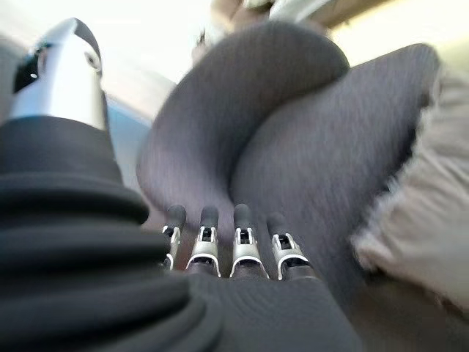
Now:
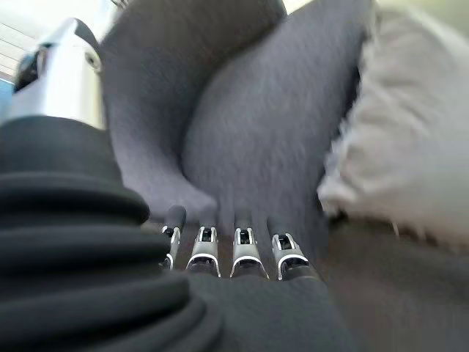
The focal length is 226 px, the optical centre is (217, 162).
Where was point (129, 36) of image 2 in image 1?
[205, 75]
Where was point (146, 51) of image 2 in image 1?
[217, 88]
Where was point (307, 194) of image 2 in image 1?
[345, 245]
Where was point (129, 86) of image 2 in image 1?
[198, 115]
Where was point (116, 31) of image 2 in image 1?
[196, 71]
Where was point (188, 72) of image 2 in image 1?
[250, 107]
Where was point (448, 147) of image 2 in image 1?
out of view
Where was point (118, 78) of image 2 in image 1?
[191, 108]
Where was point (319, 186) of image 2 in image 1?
[358, 239]
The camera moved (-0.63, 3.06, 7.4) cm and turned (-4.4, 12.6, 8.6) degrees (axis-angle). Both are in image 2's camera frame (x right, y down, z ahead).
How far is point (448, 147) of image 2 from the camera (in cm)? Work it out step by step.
Same point in image 1: out of view, so can't triangulate
Depth ≈ 33.7 cm
